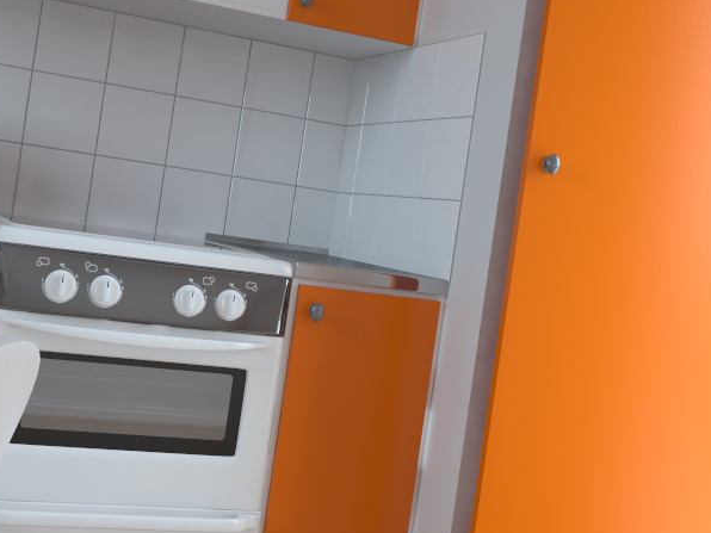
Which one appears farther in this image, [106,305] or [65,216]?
[65,216]

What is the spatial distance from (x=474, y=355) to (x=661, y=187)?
1.68 ft

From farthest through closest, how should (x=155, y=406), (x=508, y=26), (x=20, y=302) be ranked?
1. (x=508, y=26)
2. (x=155, y=406)
3. (x=20, y=302)

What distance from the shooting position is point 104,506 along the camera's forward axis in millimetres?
2070

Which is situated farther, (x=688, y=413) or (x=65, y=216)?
(x=65, y=216)

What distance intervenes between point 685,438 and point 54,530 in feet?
4.24

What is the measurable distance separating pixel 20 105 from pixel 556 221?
4.39ft

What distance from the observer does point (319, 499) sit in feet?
7.43

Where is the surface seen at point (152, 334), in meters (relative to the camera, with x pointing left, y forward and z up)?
(0.39, 2.03, -0.13)

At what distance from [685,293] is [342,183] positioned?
101 centimetres

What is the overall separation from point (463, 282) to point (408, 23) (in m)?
0.70

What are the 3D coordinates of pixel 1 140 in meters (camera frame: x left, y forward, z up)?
(0.88, 2.56, 0.31)

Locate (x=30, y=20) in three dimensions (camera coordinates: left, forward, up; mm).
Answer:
(810, 2554, 613)

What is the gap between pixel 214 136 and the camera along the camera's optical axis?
2.78 metres

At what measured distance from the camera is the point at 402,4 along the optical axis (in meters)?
2.58

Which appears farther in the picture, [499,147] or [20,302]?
[499,147]

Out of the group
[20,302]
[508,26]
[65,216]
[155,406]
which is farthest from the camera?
[65,216]

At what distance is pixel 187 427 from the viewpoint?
6.99ft

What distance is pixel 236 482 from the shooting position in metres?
2.18

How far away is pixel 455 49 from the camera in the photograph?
243 centimetres

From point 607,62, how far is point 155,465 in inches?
47.6

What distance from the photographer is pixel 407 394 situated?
233 centimetres

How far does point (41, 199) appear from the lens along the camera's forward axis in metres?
2.61
